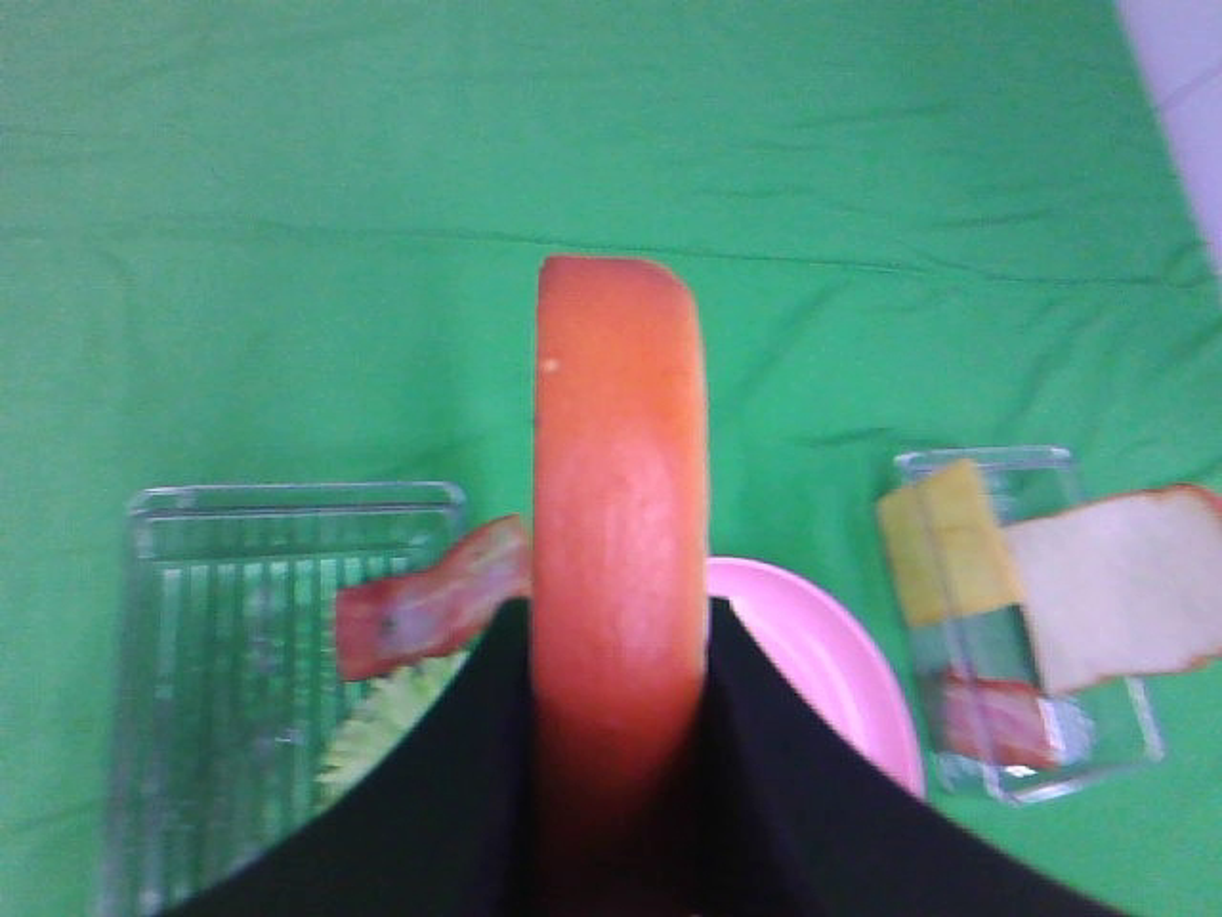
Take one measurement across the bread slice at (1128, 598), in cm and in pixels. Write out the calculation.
Actual span ≈ 10.0 cm
Edge pixels: (1109, 498), (1143, 673)
Apparent span = √((1143 - 1109)² + (673 - 498)²) = 178 px
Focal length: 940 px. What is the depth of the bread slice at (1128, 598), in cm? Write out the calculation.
Depth = focal length · actual span / apparent span = 940 · 10.0 / 178 = 52.8 cm
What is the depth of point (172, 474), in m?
0.42
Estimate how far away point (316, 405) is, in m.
0.47
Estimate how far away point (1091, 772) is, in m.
0.54
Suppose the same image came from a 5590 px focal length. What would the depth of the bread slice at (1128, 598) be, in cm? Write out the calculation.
Depth = focal length · actual span / apparent span = 5590 · 10.0 / 178 = 314.0 cm
